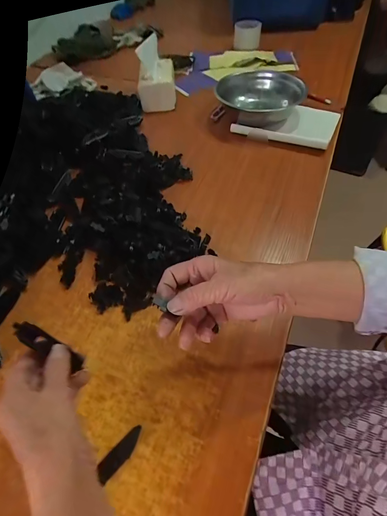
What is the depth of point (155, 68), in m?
0.689
